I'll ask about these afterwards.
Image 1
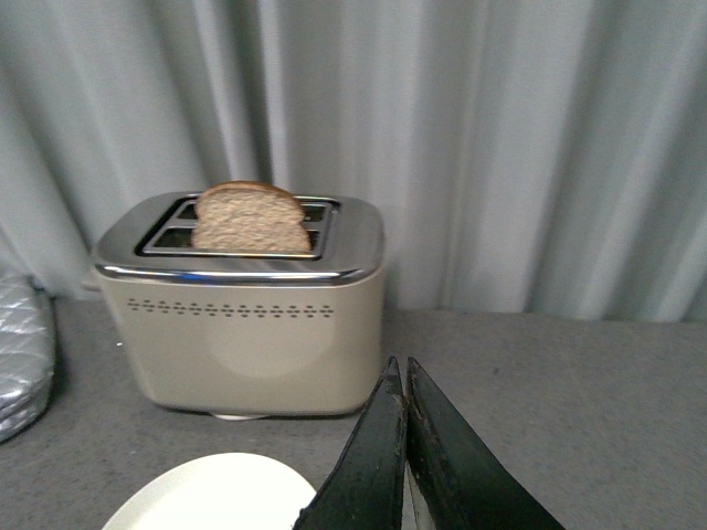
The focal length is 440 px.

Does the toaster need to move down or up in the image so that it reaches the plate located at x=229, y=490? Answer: down
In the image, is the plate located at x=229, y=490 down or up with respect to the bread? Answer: down
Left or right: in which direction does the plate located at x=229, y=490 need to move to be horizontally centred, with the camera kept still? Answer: right
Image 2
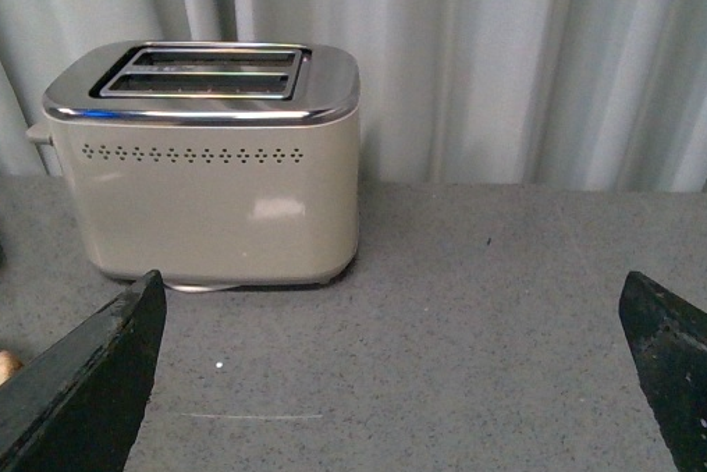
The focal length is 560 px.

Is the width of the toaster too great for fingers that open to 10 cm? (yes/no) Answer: yes
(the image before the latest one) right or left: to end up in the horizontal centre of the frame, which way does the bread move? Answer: right
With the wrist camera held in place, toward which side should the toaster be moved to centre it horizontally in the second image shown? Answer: right
